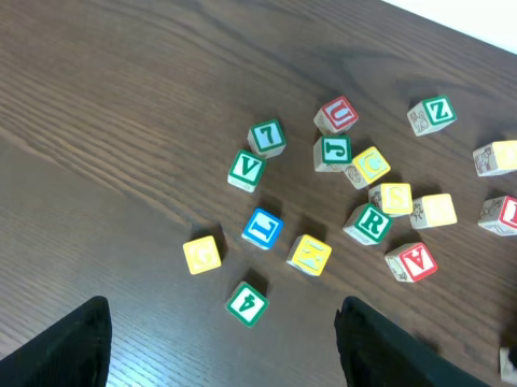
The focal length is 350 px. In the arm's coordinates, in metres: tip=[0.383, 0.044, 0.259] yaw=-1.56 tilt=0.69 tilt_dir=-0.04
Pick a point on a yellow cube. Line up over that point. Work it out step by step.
Yellow cube: pixel (203, 258)
Spot straight below the gripper: (209, 286)
Error right in the picture ≈ -0.008 m
Error up in the picture ≈ 0.027 m
Picture right, in the arm's axes = (cos(yaw), sin(yaw)) = (cos(-1.56), sin(-1.56)) = (0.011, -1.000)
Picture up, in the arm's axes = (-sin(yaw), cos(yaw)) = (1.000, 0.011)
Move = error right × picture right + error up × picture up = -0.008 × (0.011, -1.000) + 0.027 × (1.000, 0.011) = (0.027, 0.008) m
Goal = tip + move = (0.383, 0.044) + (0.027, 0.008) = (0.410, 0.052) m
Length of the move = √(0.027² + 0.008²) = 0.028 m
Lined up already (within 0.02 m)? 0.028 ≥ 0.02, so no
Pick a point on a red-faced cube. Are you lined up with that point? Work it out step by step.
Red-faced cube: pixel (506, 215)
Spot straight below the gripper: (209, 286)
Error right in the picture ≈ 0.292 m
Error up in the picture ≈ 0.071 m
Picture right, in the arm's axes = (cos(yaw), sin(yaw)) = (cos(-1.56), sin(-1.56)) = (0.011, -1.000)
Picture up, in the arm's axes = (-sin(yaw), cos(yaw)) = (1.000, 0.011)
Move = error right × picture right + error up × picture up = 0.292 × (0.011, -1.000) + 0.071 × (1.000, 0.011) = (0.074, -0.291) m
Goal = tip + move = (0.383, 0.044) + (0.074, -0.291) = (0.457, -0.247) m
Length of the move = √(0.074² + (-0.291)²) = 0.300 m
Lined up (within 0.02 m)? 0.300 ≥ 0.02, so no
